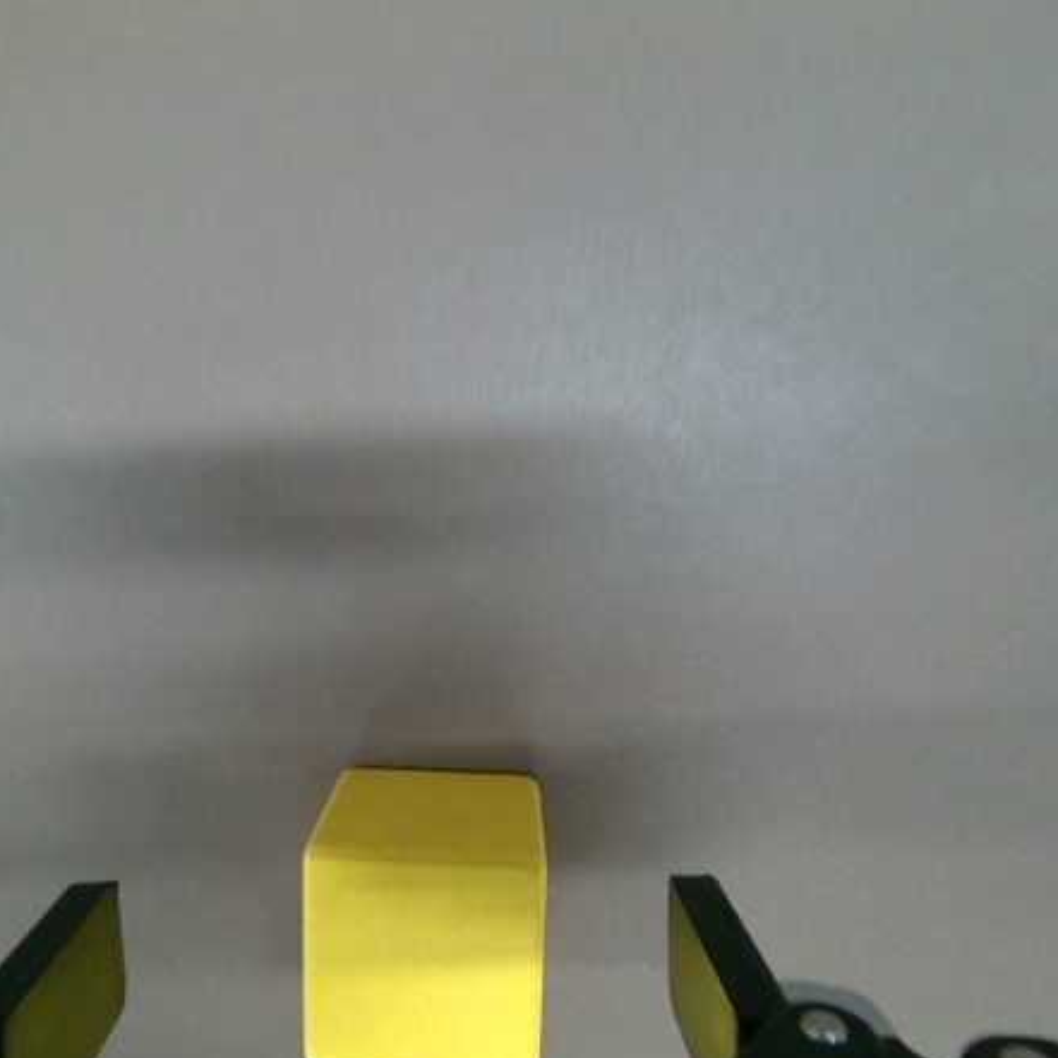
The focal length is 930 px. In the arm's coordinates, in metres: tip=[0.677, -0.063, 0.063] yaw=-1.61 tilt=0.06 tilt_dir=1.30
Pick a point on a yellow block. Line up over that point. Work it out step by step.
Yellow block: at (428, 860)
Spot straight below the gripper: (414, 822)
Error right in the image ≈ 0.003 m
Error up in the image ≈ -0.004 m
Image right, in the arm's axes = (cos(yaw), sin(yaw)) = (cos(-1.61), sin(-1.61)) = (-0.039, -0.999)
Image up, in the arm's axes = (-sin(yaw), cos(yaw)) = (0.999, -0.039)
Move = error right × image right + error up × image up = 0.003 × (-0.039, -0.999) + (-0.004) × (0.999, -0.039) = (-0.004, -0.003) m
Goal = tip + move = (0.677, -0.063) + (-0.004, -0.003) = (0.673, -0.066) m
Distance to move = √((-0.004)² + (-0.003)²) = 0.005 m
Lined up before moving (within 0.02 m)? 0.005 < 0.02, so yes
